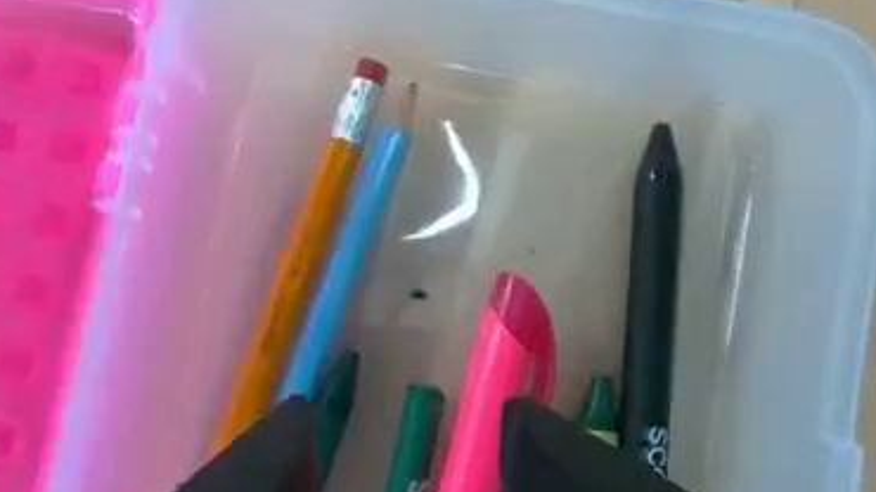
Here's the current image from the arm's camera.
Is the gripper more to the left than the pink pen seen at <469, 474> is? yes
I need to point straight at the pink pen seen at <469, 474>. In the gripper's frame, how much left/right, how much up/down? right by 0.6 in; down by 1.3 in
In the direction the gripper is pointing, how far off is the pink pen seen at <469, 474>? 1.6 in
